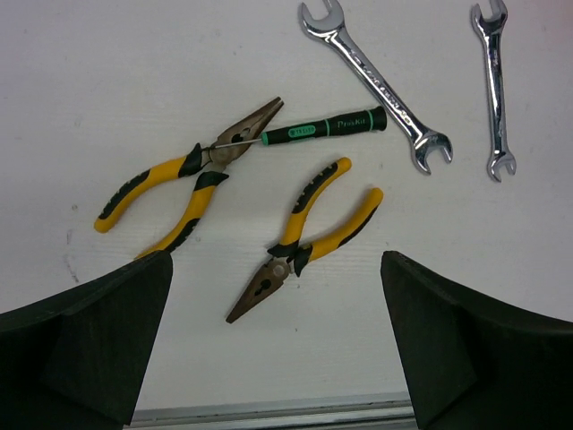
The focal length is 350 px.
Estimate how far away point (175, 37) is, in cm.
24.9
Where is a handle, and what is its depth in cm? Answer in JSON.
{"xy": [313, 251], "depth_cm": 27.6}
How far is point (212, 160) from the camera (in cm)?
25.8
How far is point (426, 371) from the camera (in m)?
0.102
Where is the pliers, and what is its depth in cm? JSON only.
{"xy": [209, 159], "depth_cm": 25.6}
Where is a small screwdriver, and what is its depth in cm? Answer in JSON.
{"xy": [361, 121], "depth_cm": 26.5}
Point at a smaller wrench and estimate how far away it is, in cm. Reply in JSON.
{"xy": [488, 29], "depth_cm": 28.5}
